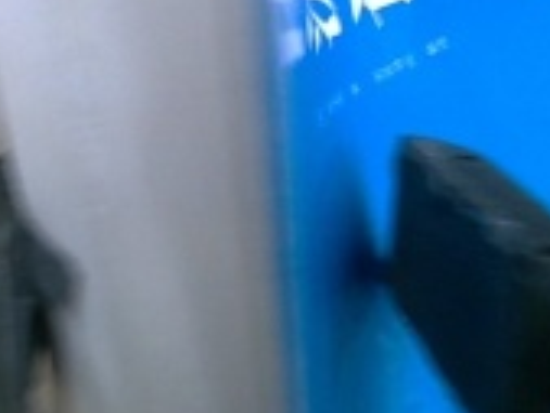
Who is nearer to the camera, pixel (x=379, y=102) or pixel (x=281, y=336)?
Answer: Pixel (x=281, y=336).
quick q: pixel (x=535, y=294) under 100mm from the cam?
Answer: Yes.
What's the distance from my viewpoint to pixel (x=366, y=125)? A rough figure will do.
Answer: 165mm.
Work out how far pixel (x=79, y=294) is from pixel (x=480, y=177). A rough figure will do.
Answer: 51mm.
